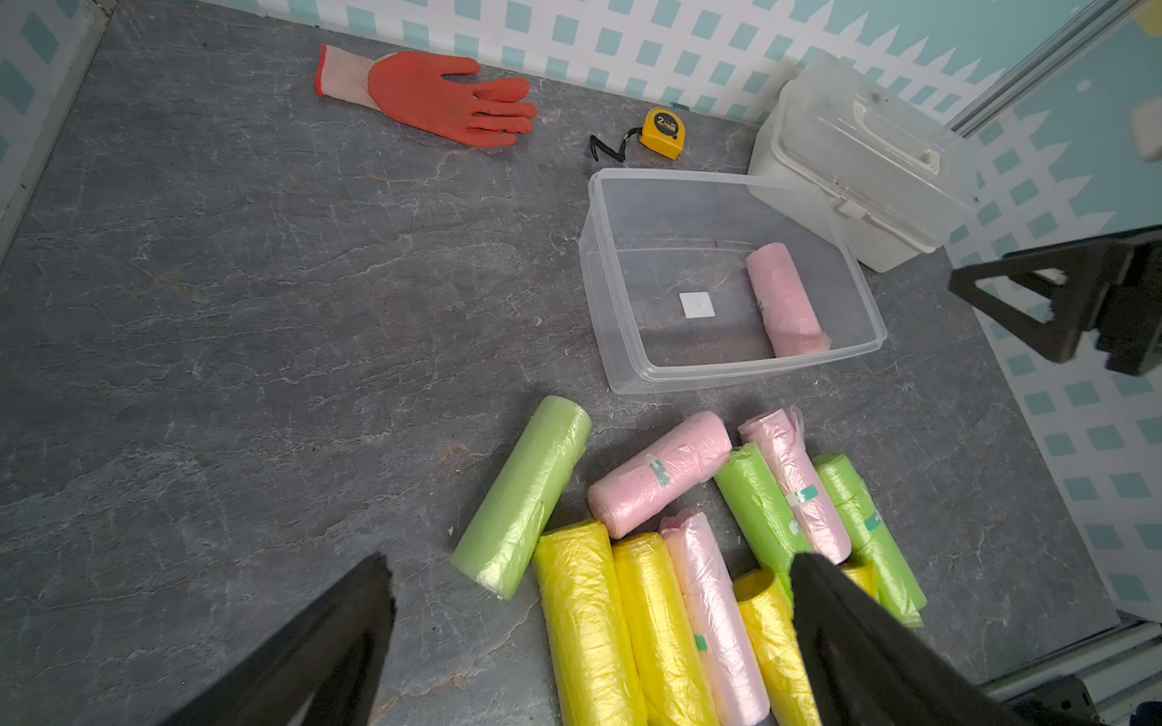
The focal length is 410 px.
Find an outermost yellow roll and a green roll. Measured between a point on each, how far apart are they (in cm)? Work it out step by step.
Outermost yellow roll: pixel (675, 686), depth: about 28.9 cm
Green roll: pixel (498, 542), depth: about 28.7 cm
Difference in the image plane: about 15.9 cm
Depth difference = 28.9 - 28.7 = 0.2 cm
Distance = sqrt(difference in the image plane^2 + depth difference^2) = sqrt(15.9^2 + 0.2^2) = 15.9 cm
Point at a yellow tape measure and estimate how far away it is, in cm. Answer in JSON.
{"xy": [663, 132], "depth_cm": 53.1}
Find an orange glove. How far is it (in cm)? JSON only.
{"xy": [474, 114], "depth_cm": 46.1}
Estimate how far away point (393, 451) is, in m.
0.327
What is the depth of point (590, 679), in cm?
27.2
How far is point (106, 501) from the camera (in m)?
0.265
